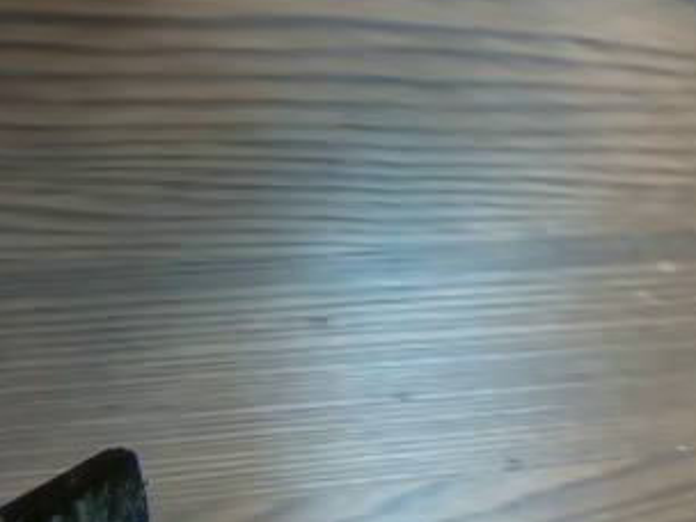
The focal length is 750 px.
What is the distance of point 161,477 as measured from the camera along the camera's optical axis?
230 mm

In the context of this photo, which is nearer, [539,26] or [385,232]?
[539,26]

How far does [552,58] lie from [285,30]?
5.9 cm

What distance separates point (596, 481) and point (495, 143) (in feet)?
0.449

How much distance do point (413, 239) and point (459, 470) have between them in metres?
0.090

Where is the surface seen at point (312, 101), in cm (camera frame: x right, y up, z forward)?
(-0.7, 3.5, 16.7)

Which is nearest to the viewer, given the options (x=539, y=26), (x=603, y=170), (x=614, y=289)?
(x=539, y=26)

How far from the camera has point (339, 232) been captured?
18.6cm

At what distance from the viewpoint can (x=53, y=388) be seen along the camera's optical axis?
0.208 m

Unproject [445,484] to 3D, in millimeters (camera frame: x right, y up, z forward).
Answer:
(32, -72, 242)

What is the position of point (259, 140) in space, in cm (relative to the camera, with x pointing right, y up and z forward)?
(-1.9, 2.7, 17.2)

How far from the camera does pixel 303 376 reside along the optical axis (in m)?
0.211

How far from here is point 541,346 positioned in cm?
21.2

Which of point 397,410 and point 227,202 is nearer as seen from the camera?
point 227,202

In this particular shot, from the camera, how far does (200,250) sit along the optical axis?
18.7 cm

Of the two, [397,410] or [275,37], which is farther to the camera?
[397,410]

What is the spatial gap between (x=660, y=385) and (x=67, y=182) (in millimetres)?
176

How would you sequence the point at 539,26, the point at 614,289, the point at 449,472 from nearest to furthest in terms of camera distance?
the point at 539,26 → the point at 614,289 → the point at 449,472

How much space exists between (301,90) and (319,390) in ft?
0.291

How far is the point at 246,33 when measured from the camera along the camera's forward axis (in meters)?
0.158

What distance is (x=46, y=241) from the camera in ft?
0.603

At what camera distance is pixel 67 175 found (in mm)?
174

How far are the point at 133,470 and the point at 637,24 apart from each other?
0.135 meters
